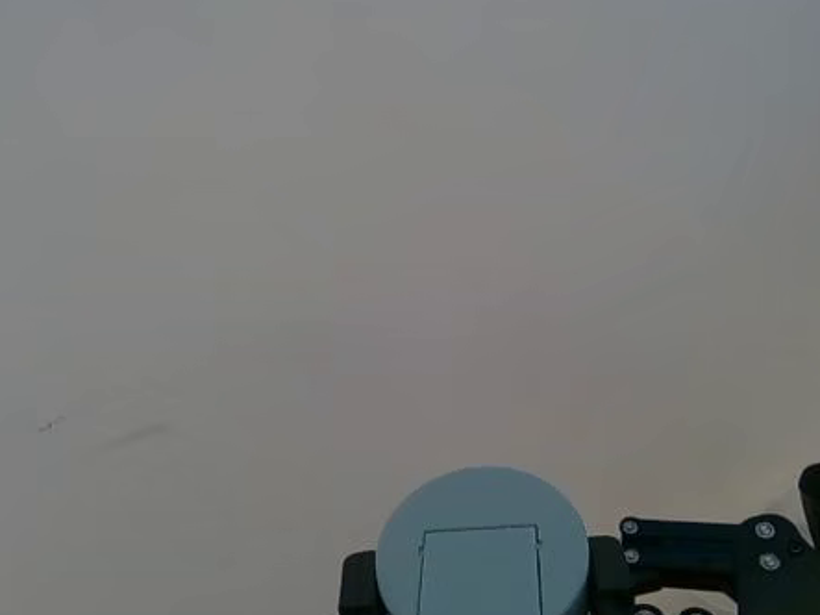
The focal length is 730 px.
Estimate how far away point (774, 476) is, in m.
0.587
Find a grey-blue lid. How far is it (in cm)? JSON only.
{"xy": [482, 575], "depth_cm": 17.5}
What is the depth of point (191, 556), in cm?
39.0
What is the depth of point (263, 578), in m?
0.407
